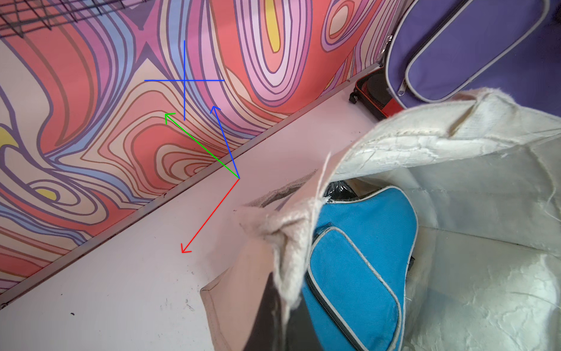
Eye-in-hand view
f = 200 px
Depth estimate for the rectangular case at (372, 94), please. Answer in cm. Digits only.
57.1
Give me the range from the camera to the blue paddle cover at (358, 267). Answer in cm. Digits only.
24.6
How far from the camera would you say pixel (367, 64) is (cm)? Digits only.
70.5
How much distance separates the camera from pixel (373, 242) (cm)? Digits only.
26.6
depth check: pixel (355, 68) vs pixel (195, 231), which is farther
pixel (355, 68)
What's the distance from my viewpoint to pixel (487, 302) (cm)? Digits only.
23.2
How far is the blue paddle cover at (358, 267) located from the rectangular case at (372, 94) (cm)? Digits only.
48.7
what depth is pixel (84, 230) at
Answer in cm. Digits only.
41.4
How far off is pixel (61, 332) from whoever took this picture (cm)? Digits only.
34.6
